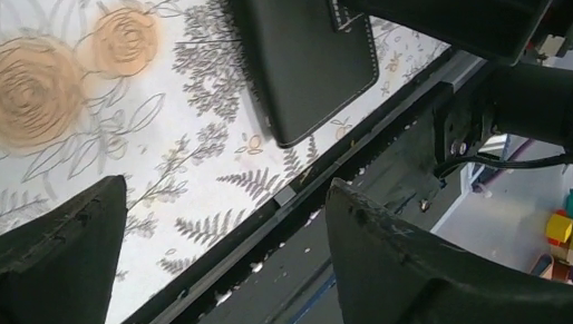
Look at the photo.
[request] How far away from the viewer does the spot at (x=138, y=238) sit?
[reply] About 20.7 centimeters
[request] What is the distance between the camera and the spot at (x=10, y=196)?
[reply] About 15.9 centimeters
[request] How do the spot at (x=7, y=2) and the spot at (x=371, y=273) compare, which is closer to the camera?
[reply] The spot at (x=371, y=273)
